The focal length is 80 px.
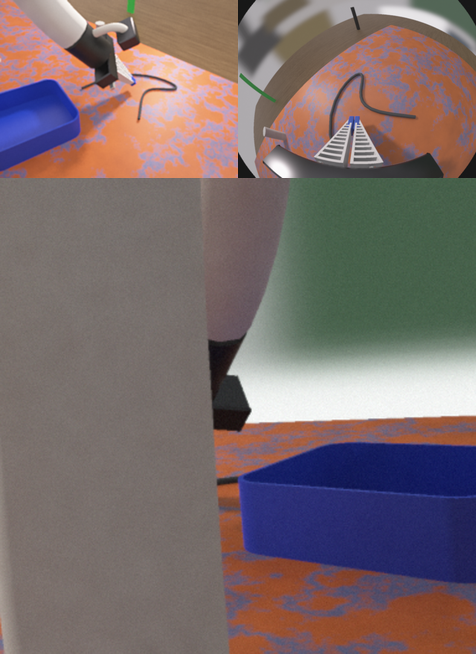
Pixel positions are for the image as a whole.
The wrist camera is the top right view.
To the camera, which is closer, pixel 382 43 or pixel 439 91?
pixel 439 91

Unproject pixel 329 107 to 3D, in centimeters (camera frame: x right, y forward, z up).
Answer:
(-5.7, 16.2, -3.8)

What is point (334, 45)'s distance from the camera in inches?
76.50

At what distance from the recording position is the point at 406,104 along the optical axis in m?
0.127

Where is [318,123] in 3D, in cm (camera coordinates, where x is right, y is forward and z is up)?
(-7.9, 14.9, -7.1)

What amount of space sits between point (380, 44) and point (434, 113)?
23.7 cm

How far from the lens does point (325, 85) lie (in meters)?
0.196

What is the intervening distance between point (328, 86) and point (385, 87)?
0.128 m

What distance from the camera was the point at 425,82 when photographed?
0.444 ft

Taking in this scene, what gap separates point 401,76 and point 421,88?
0.167ft

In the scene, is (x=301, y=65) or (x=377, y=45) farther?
(x=301, y=65)

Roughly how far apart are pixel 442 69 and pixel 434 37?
8.796ft

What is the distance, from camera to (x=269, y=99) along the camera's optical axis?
133.7 cm

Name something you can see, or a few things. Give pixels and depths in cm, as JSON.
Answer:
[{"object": "cylinder", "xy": [275, 133], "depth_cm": 11.6}]

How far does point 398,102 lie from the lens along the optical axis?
13.3cm

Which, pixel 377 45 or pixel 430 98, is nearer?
pixel 430 98

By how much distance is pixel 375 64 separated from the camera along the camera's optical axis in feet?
0.631

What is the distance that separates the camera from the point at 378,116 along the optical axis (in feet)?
0.428
